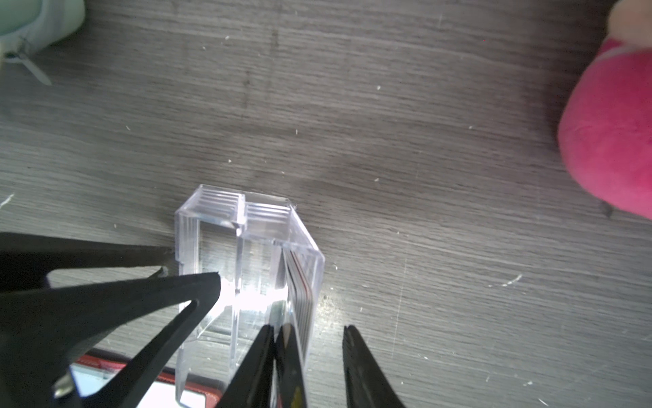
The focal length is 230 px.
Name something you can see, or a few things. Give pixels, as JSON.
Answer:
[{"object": "credit cards", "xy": [299, 290]}]

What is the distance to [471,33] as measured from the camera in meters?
0.115

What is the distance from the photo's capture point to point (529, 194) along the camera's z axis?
0.419 feet

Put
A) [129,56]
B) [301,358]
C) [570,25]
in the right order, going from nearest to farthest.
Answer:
1. [301,358]
2. [570,25]
3. [129,56]

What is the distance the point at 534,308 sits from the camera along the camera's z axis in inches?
5.53

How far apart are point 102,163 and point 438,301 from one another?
9.11 inches

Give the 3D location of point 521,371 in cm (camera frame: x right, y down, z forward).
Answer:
(13.8, 10.2, 14.9)

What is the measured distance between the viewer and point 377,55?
121 millimetres

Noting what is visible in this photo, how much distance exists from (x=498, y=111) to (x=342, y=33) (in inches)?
3.60

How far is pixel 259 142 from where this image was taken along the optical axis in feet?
0.444

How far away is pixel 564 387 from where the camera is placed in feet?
0.487

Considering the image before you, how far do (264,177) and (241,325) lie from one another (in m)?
0.100

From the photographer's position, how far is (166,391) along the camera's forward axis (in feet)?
0.570

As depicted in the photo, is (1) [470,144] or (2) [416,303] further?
(2) [416,303]

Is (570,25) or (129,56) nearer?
(570,25)

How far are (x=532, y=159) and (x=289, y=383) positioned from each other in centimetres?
15.7

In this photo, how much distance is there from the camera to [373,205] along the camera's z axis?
0.137 m

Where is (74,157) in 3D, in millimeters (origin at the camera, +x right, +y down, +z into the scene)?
(-155, -30, 148)
